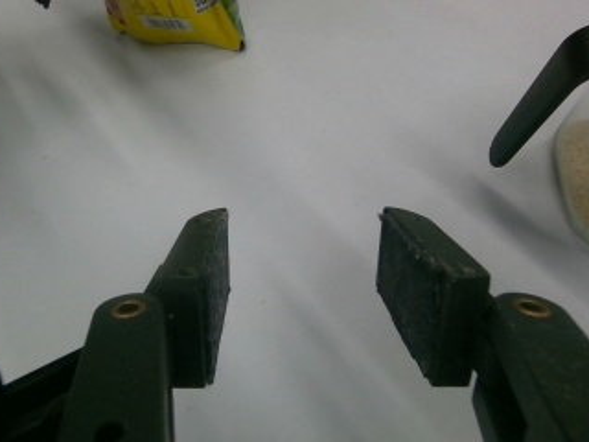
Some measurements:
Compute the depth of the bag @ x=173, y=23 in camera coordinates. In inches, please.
about 9.3 in
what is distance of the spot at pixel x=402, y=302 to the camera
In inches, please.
about 3.6 in
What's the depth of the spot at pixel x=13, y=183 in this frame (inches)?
about 8.4 in
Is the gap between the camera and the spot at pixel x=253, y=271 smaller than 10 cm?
no
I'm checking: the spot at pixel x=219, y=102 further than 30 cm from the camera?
no
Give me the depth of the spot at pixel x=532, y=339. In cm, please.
about 6.3 cm
